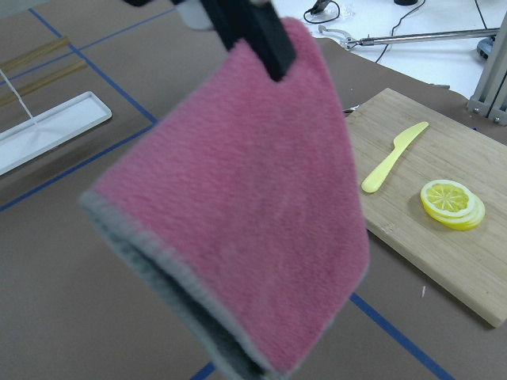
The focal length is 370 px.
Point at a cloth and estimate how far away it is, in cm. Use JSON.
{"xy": [231, 207], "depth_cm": 14.4}
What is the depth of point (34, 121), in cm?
68.4
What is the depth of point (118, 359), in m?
0.389
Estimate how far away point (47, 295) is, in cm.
45.0
